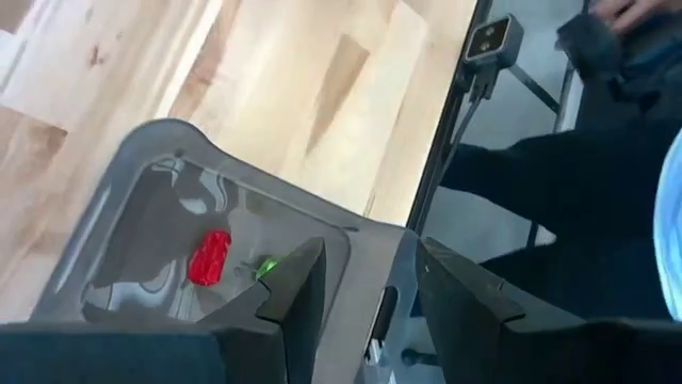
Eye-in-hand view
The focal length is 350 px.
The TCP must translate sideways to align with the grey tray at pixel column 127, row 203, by 15.3 cm to the left.
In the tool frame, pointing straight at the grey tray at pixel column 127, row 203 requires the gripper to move down.
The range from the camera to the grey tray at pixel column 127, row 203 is 22.6 cm.
